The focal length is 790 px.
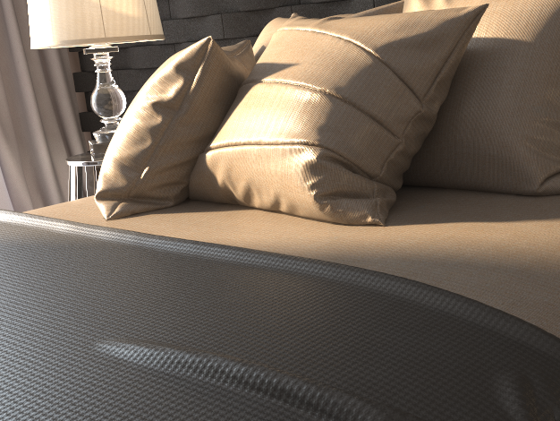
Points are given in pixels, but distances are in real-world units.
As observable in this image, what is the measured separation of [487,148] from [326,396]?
94cm

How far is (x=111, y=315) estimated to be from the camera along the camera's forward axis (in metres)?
1.08

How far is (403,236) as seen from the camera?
4.42 feet

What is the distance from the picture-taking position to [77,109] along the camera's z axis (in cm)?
417

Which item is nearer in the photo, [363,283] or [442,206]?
[363,283]

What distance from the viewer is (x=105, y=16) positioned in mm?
2794

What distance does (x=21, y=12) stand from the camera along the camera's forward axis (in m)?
3.98

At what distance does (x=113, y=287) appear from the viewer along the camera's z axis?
1205 mm

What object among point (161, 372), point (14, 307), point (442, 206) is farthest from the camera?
point (442, 206)

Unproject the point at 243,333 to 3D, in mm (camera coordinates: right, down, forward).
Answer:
(-41, 146, 957)

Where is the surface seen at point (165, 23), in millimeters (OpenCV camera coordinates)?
(-481, -803, 3485)

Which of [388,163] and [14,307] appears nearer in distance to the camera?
[14,307]

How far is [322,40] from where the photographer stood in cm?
164

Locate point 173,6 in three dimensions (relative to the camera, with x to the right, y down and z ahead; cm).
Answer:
(-45, -88, 349)

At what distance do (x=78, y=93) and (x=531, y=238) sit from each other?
343cm

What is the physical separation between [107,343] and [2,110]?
10.4 feet

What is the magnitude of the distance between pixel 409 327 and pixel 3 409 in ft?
1.45

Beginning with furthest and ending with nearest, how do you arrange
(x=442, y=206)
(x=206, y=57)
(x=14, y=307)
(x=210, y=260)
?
(x=206, y=57) > (x=442, y=206) > (x=210, y=260) > (x=14, y=307)

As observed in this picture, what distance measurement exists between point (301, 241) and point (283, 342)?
0.50m

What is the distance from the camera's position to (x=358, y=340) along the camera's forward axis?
0.91 metres

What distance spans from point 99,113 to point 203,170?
53.5 inches

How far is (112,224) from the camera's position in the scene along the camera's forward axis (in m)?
1.75

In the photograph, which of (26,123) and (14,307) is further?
(26,123)
